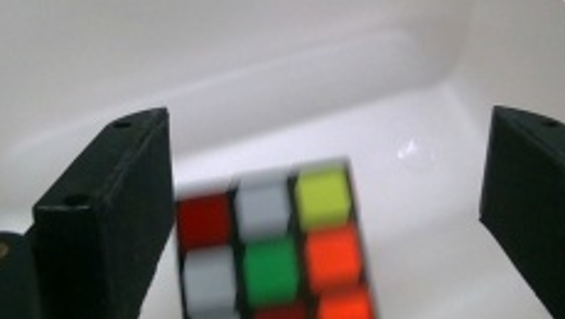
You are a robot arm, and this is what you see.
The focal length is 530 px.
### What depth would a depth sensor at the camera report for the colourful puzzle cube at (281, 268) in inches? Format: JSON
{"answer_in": 6.9}

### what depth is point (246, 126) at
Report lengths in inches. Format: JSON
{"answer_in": 10.4}

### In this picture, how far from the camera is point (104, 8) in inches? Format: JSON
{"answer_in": 8.1}

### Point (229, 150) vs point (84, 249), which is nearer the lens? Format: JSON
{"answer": "point (84, 249)"}

